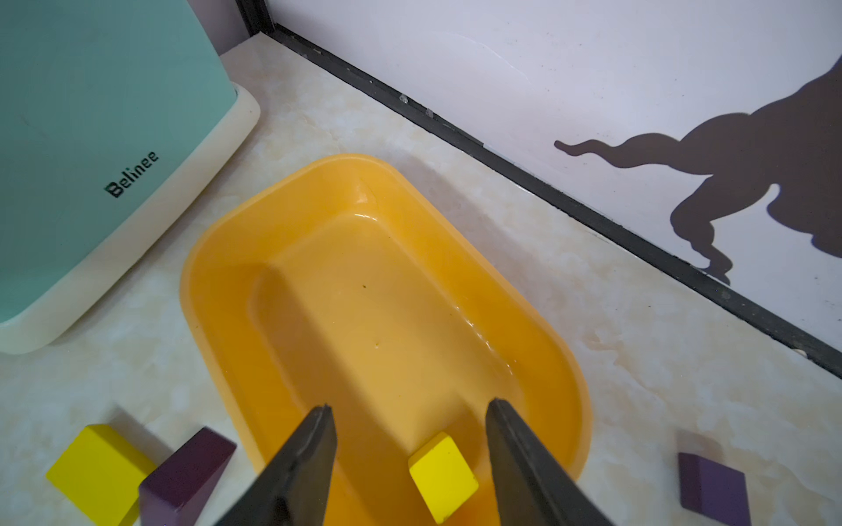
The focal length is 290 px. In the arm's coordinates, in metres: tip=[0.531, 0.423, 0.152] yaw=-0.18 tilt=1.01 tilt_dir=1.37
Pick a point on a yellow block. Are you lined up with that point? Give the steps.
Yellow block: at (101, 470)
Spot straight below the gripper: (406, 433)
Offset right in the picture ≈ -0.190 m
Offset up in the picture ≈ -0.020 m
Picture right, in the arm's axes = (cos(yaw), sin(yaw)) = (cos(-0.18), sin(-0.18)) = (0.984, -0.179)
Picture up, in the arm's axes = (-sin(yaw), cos(yaw)) = (0.179, 0.984)
Move = offset right × picture right + offset up × picture up = -0.190 × (0.984, -0.179) + (-0.020) × (0.179, 0.984) = (-0.191, 0.014) m
Target = tip + move = (0.531, 0.423) + (-0.191, 0.014) = (0.340, 0.437) m
Distance to move = √((-0.191)² + 0.014²) = 0.192 m
Lined up (within 0.02 m)? 0.192 ≥ 0.02, so no
